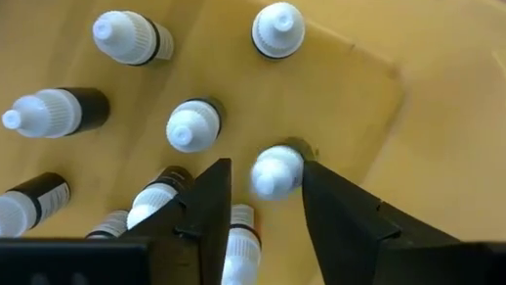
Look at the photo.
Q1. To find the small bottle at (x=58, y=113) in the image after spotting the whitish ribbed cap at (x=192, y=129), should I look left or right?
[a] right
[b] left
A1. [b]

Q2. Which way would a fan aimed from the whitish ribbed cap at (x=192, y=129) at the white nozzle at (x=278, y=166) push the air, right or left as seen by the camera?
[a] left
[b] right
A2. [b]

